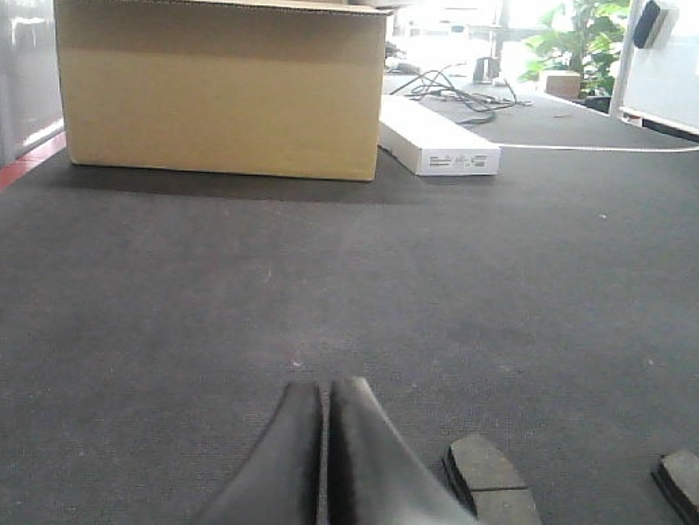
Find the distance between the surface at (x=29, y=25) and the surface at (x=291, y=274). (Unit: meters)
Best guess: 0.776 meters.
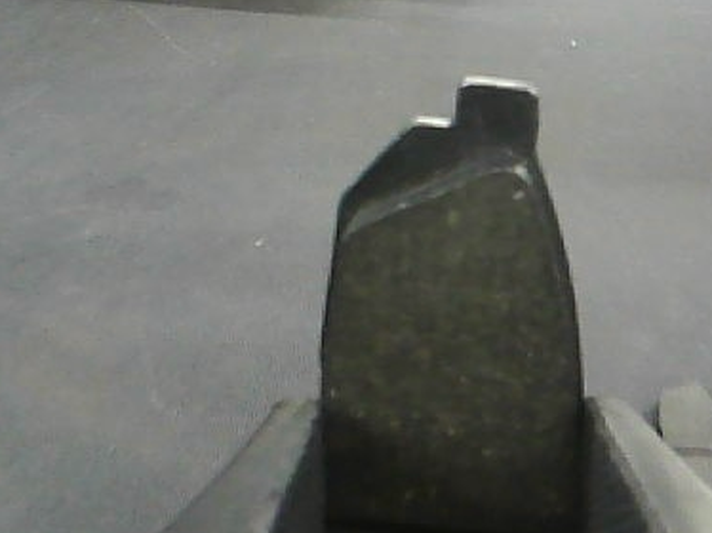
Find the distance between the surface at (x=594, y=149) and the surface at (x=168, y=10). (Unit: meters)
Best guess: 0.543 meters.
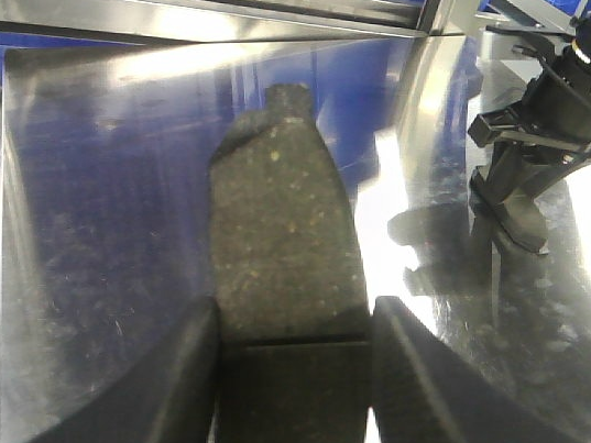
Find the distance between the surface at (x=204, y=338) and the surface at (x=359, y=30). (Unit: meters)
Best guess: 0.702 meters.
